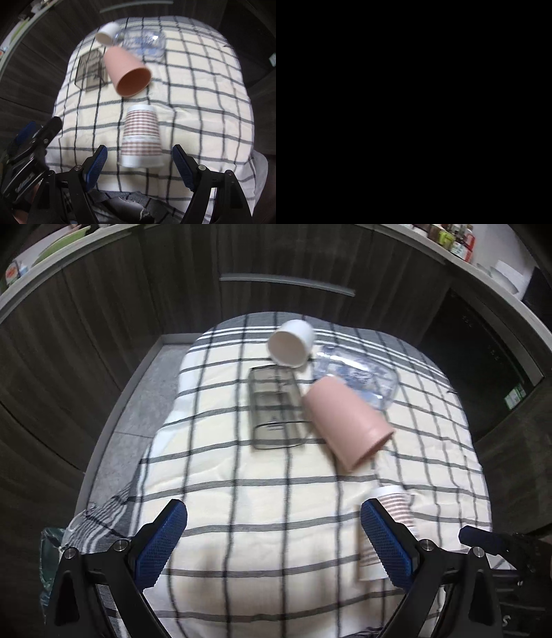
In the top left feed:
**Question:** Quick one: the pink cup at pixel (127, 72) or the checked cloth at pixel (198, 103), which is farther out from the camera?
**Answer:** The checked cloth.

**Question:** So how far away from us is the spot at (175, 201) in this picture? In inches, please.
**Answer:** 6.6 inches.

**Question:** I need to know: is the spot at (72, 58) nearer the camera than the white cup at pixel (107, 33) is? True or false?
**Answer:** False.

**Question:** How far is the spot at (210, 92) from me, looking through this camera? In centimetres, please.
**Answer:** 19.6 centimetres.

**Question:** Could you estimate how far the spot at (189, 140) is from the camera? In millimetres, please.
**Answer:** 189 millimetres.

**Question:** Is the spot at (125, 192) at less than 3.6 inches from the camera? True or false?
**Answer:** False.

